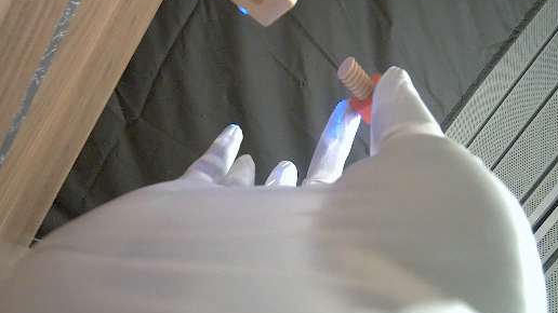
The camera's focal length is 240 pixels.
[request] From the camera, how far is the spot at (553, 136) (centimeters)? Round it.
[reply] 100 cm
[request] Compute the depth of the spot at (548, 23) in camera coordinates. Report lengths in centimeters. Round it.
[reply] 82 cm
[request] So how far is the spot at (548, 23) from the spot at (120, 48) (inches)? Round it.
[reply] 50 in
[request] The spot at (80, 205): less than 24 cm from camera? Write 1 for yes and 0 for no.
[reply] 0
